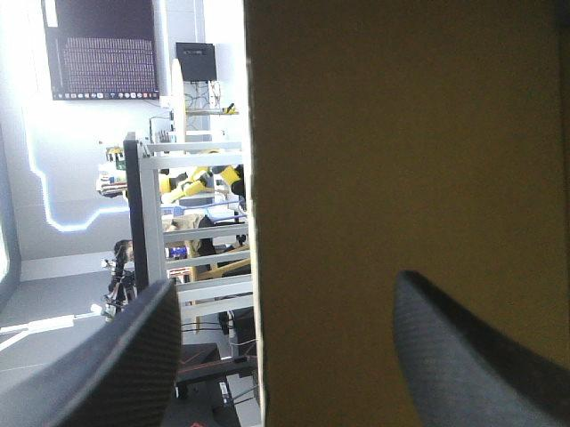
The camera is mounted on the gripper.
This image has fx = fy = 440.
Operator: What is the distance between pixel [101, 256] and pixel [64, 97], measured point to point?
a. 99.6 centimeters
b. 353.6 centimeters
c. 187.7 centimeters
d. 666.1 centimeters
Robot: c
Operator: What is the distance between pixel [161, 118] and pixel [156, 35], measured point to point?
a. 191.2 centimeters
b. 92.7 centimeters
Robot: b
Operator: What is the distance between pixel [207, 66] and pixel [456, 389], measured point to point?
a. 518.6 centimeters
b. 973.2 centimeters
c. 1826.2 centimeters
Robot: a
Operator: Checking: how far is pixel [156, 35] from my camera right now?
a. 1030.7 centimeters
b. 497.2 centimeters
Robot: b
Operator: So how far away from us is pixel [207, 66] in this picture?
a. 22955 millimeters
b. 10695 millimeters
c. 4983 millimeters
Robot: c
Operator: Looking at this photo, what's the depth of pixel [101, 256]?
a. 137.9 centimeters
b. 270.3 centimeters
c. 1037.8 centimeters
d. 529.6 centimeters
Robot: d
